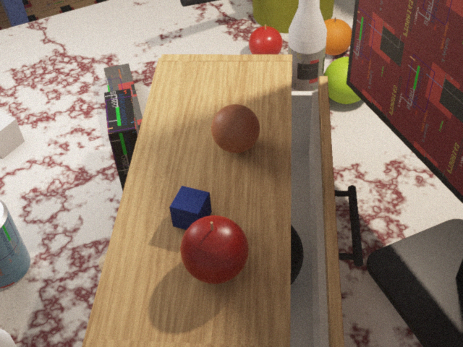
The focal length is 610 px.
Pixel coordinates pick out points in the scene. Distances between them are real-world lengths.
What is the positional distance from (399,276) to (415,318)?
0.203 ft

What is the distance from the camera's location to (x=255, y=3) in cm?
121.0

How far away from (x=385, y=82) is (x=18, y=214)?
1.824ft

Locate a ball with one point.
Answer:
[235, 128]

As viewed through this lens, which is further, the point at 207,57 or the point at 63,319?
the point at 207,57

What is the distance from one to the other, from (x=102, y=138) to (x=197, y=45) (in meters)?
0.299

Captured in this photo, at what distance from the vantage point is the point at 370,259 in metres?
0.801

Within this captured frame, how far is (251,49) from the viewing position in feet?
3.670

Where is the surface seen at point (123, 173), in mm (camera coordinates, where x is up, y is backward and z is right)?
(0, -818, -146)

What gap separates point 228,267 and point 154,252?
0.100 m

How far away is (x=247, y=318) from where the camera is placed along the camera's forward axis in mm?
563

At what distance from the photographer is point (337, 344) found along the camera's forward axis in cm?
56.0

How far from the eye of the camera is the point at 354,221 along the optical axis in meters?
0.742

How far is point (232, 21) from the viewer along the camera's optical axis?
4.070 feet

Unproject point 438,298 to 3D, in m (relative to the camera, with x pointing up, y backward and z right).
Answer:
(-0.155, -0.755, 0.257)

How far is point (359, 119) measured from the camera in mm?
1011

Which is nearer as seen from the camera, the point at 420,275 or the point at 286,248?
the point at 286,248

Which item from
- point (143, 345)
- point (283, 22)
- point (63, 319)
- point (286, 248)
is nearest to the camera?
point (143, 345)
